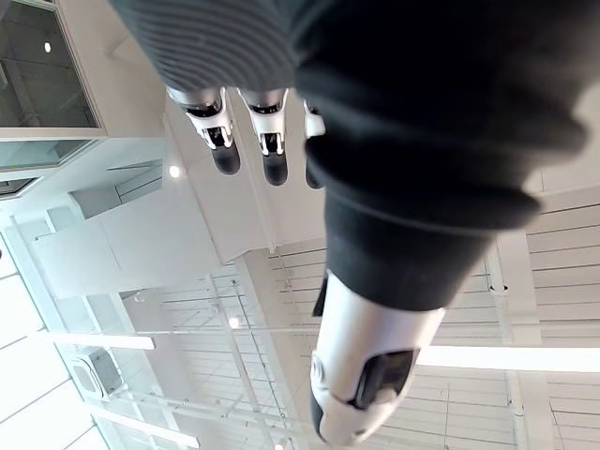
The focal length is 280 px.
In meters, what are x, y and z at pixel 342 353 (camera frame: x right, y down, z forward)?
(0.008, 0.028, 0.067)

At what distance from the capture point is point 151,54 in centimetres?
7.7

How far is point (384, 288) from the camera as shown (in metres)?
0.057

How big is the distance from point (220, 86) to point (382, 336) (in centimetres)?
8.2

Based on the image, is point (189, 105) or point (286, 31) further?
point (189, 105)

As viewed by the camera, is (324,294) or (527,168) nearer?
(527,168)

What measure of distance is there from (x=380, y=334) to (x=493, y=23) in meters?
0.056

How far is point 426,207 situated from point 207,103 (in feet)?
0.331

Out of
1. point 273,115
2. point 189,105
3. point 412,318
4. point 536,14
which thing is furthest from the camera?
point 273,115

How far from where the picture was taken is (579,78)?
0.136ft

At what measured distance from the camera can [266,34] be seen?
6.1cm

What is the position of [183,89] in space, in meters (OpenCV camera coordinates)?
(-0.039, -0.045, 0.089)

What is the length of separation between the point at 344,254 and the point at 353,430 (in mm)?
47

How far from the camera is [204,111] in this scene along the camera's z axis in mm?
130

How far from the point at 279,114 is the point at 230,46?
0.089 m

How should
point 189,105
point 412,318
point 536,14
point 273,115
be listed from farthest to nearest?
point 273,115 → point 189,105 → point 412,318 → point 536,14

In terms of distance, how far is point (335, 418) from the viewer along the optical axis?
0.071m

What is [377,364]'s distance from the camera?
0.064m

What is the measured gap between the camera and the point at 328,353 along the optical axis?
0.231ft

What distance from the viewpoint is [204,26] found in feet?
0.209

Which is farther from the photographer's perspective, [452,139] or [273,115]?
[273,115]

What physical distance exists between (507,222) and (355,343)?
1.53 inches

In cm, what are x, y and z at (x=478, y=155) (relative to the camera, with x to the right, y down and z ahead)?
(2.7, -1.2, 4.5)
